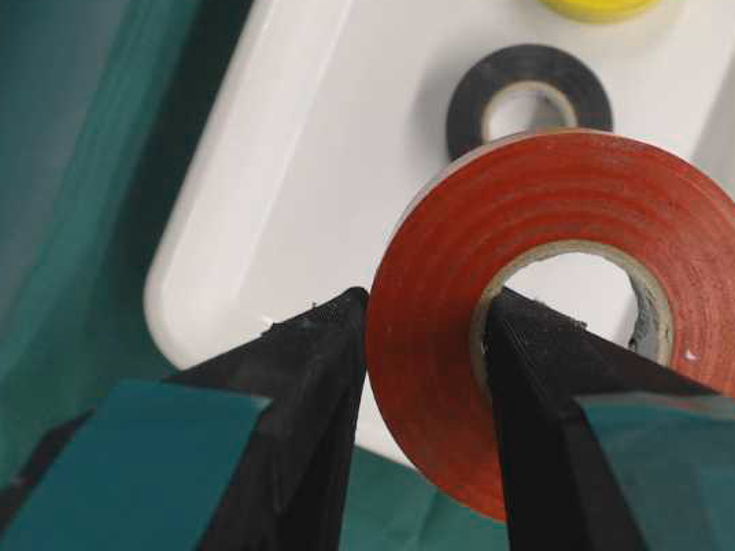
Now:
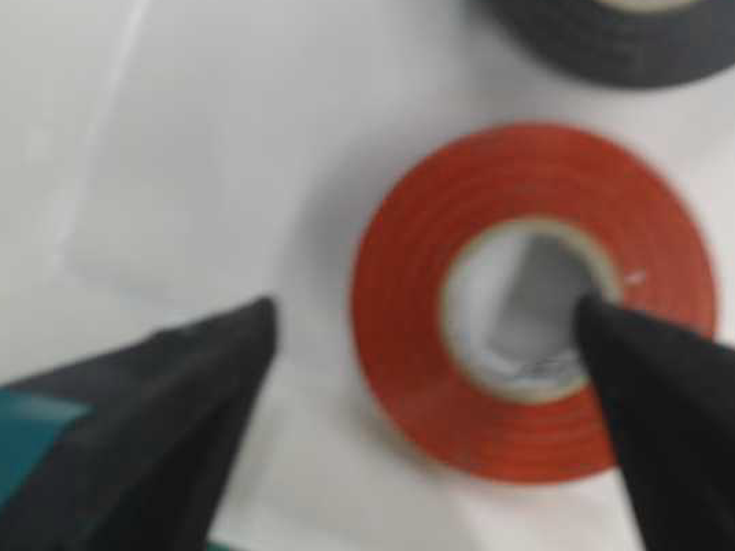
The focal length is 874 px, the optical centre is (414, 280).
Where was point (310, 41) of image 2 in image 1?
[360, 195]
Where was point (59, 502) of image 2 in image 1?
on the gripper
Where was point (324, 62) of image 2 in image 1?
[367, 205]
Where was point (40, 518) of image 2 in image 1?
on the gripper
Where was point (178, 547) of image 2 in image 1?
on the gripper
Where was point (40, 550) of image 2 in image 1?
on the gripper
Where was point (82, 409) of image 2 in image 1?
on the gripper
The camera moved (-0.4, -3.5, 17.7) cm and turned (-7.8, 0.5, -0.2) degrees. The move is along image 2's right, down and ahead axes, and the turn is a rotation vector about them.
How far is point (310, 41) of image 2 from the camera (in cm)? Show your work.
Same point in image 1: (360, 195)
Lens distortion: small
Corrected for the turn = (360, 195) rotated by (7.8, -0.5, 0.2) degrees = (352, 72)
Shift in x = 352 - 310 = 42 px
Pixels from centre = 352 - 414 = -62 px
Depth = (focal length × move right - pixels from centre × move ahead) / shift = (874 × (-0.4) - (-62) × 17.7) / 42 = (-349.6 - (-1097.4)) / 42 = 747.8 / 42 = 17.8 cm
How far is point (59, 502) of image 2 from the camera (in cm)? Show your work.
Same point in image 1: it moves with the camera, so can't triangulate
Depth by eye ≈ 8.9 cm
